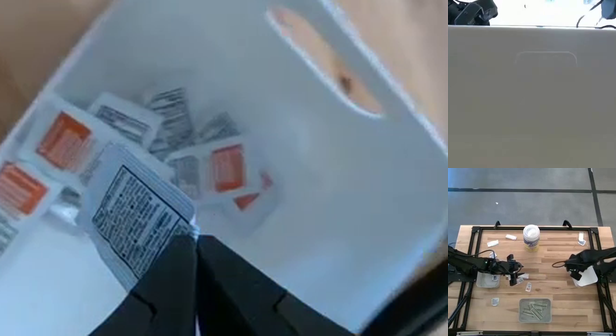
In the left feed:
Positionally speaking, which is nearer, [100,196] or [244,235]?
[100,196]

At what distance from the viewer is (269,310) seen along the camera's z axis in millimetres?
70

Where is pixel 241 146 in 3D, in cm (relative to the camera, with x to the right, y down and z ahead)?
(0.8, -1.0, 21.6)

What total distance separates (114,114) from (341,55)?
0.116 meters

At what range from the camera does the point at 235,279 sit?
0.264 feet

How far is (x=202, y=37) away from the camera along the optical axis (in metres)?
0.199

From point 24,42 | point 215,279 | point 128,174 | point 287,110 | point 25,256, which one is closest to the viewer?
point 215,279

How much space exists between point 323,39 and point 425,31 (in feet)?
0.209

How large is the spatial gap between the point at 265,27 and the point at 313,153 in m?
0.065

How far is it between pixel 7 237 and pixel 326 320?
0.163 m

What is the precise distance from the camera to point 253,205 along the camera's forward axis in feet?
0.740

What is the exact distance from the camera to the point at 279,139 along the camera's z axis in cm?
22.4

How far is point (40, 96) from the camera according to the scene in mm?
178

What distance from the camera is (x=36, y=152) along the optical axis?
181 mm

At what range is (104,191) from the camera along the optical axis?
136 millimetres

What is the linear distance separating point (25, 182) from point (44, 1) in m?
0.075

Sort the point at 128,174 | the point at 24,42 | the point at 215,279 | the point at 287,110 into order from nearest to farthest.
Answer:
the point at 215,279 < the point at 128,174 < the point at 24,42 < the point at 287,110

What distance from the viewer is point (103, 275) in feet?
0.685

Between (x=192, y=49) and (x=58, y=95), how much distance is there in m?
0.061

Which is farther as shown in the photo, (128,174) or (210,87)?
(210,87)

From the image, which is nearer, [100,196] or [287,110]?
[100,196]

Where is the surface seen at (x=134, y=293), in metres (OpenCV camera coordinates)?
(-0.015, 0.021, 0.072)

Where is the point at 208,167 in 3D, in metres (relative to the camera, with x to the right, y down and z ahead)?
(-0.008, 0.000, 0.211)
